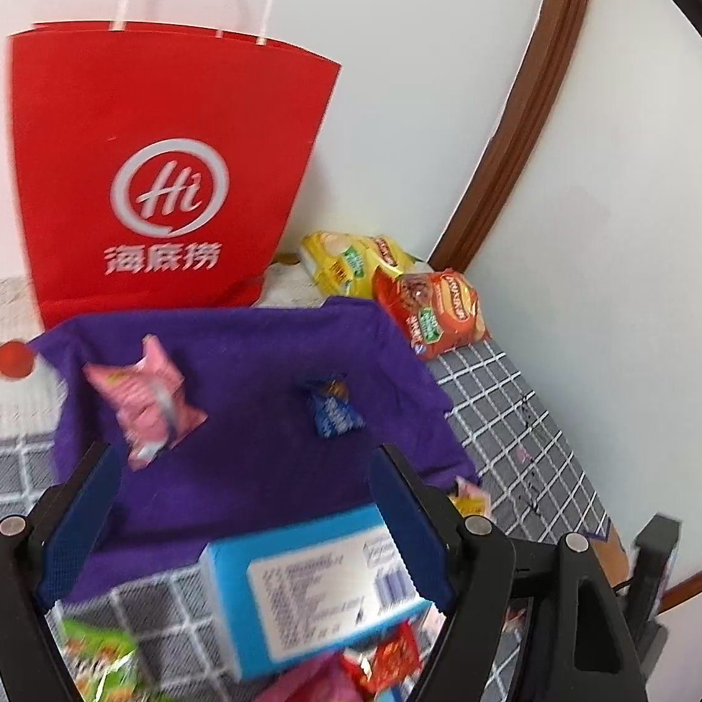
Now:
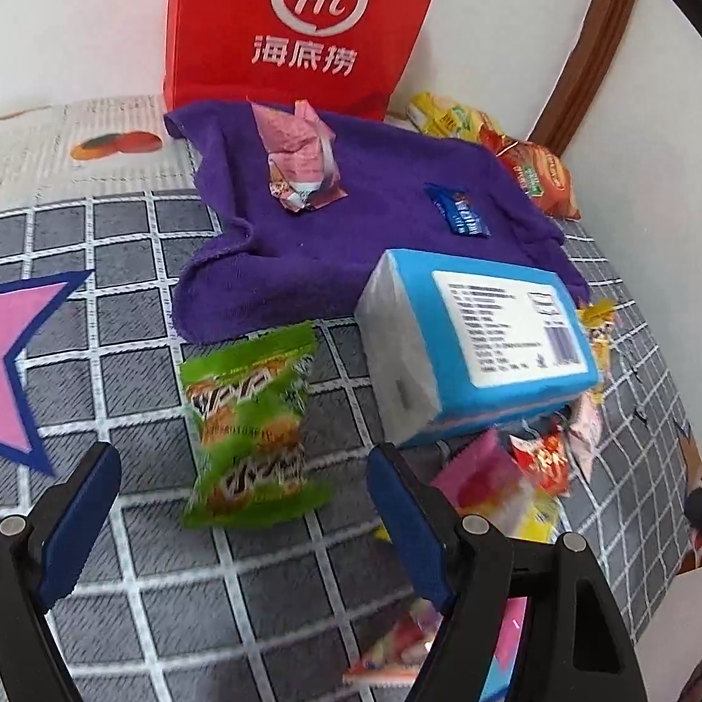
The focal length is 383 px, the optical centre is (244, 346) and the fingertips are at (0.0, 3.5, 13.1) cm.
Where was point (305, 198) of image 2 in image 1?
[153, 454]
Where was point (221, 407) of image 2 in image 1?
[82, 678]
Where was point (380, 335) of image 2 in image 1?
[210, 600]
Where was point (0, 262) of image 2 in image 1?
out of view
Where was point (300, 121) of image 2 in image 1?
[139, 385]
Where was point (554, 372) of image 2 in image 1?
[373, 621]
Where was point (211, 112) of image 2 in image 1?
[67, 344]
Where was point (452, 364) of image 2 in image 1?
[253, 647]
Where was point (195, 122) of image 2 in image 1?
[54, 356]
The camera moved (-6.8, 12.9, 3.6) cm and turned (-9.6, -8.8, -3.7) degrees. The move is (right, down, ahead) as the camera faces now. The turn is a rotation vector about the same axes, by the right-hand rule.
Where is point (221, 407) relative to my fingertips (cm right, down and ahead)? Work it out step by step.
In image 1: (82, 678)
Lens distortion: too large to triangulate
Depth: about 14.3 cm
Right of the camera = (x - centre x) * depth / focal length = (221 - 244) * 14.3 / 383 = -0.9 cm
Down from the camera = (y - centre y) * depth / focal length = (407 - 346) * 14.3 / 383 = 2.3 cm
From the fingertips = (right, down, depth) - fingertips = (-0.9, 2.3, 14.3) - (0.0, 3.5, 13.1) = (-0.9, -1.2, 1.2) cm
Is that point where the fingertips would close? no
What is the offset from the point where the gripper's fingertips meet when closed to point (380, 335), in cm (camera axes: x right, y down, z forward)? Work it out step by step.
In image 1: (210, 600)
Lens distortion: too large to triangulate
Depth: about 19.1 cm
Right of the camera: about 7.1 cm
Down from the camera: about -0.6 cm
From the fingertips = (right, down, depth) - fingertips = (7.1, -0.6, 19.1) - (0.0, 3.5, 13.1) = (7.1, -4.1, 6.0) cm
Is that point where the fingertips would close? no
